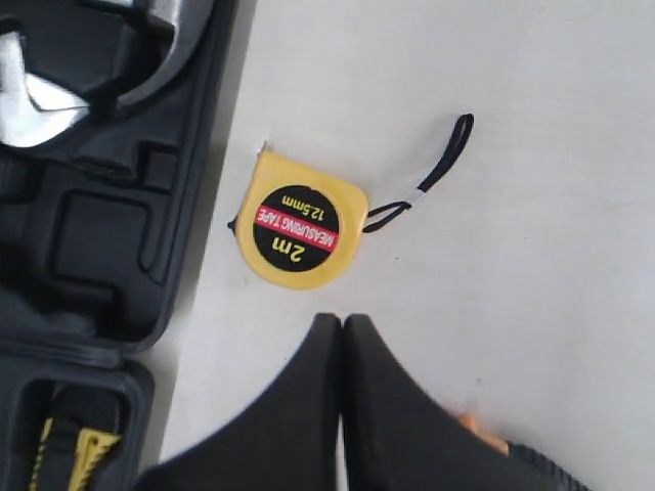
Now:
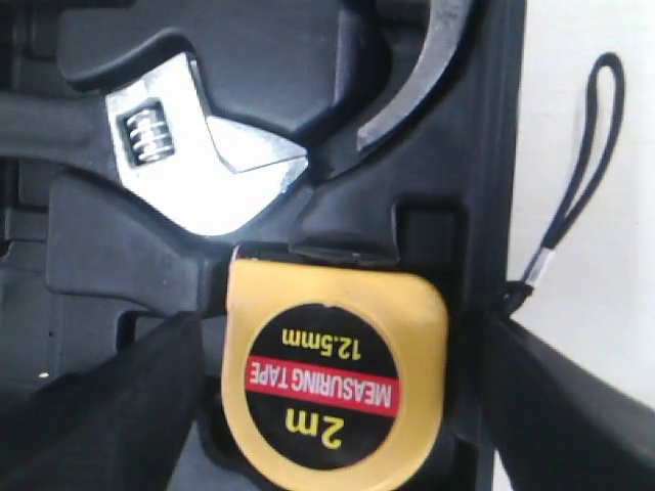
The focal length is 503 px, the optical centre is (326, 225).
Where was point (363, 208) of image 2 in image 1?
[119, 144]
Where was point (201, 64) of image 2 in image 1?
[28, 40]
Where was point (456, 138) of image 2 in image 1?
[179, 113]
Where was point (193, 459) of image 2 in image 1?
out of view
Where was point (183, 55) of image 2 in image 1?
[17, 32]
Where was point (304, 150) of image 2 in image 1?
[88, 104]
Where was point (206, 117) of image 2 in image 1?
[26, 73]
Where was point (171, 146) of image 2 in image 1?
[2, 88]
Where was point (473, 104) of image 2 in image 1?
[190, 96]
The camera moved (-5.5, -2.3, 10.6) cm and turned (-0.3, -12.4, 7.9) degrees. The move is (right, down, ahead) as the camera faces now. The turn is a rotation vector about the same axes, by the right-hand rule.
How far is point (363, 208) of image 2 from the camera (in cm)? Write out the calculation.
In image 1: (119, 144)
Lens distortion: small
Without the rotation = (119, 144) rotated by (0.3, 12.4, -7.9) degrees = (229, 167)
Shift in x = 229 - 363 = -134 px
Pixels from centre = 229 - 326 = -97 px
Depth = (focal length * move right - pixels from centre * move ahead) / shift = (503 * (-5.5) - (-97) * 10.6) / (-134) = (-2766.5 - (-1028.2)) / (-134) = -1738.3 / (-134) = 13.0 cm
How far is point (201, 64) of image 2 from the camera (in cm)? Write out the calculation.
In image 1: (28, 40)
Lens distortion: small
Without the rotation = (28, 40) rotated by (0.3, 12.4, -7.9) degrees = (140, 87)
Shift in x = 140 - 201 = -61 px
Pixels from centre = 140 - 326 = -186 px
Depth = (focal length * move right - pixels from centre * move ahead) / shift = (503 * (-5.5) - (-186) * 10.6) / (-61) = (-2766.5 - (-1971.6)) / (-61) = -794.9 / (-61) = 13.0 cm
